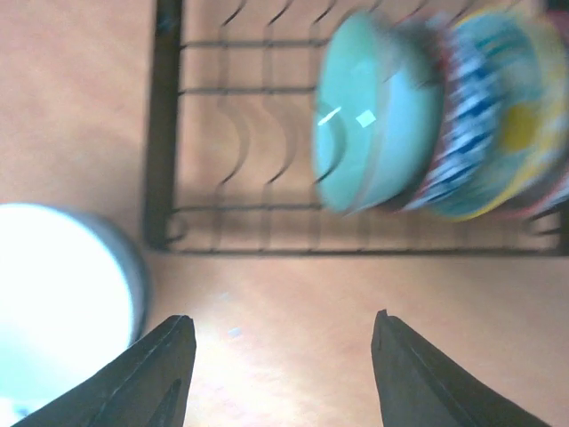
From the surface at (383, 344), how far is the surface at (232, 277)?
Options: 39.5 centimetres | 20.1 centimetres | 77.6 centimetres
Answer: 20.1 centimetres
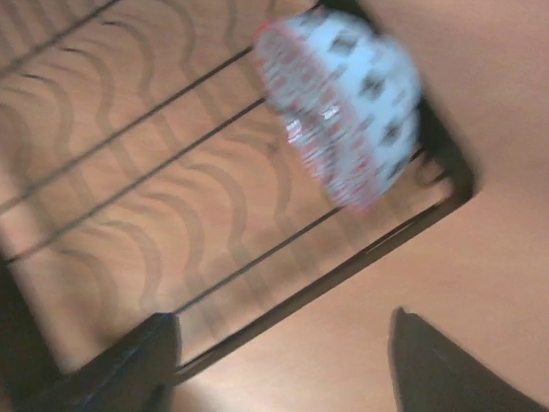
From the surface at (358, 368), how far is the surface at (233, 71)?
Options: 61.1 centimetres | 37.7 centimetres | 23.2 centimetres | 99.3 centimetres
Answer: 23.2 centimetres
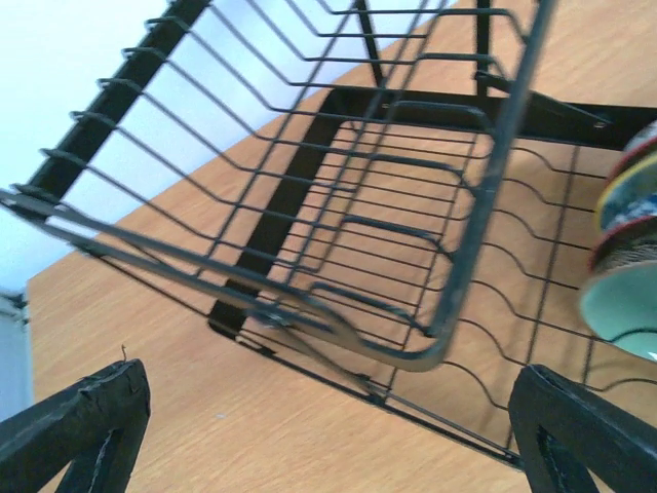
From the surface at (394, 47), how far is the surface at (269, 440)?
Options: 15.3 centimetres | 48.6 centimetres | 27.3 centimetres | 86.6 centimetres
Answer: 48.6 centimetres
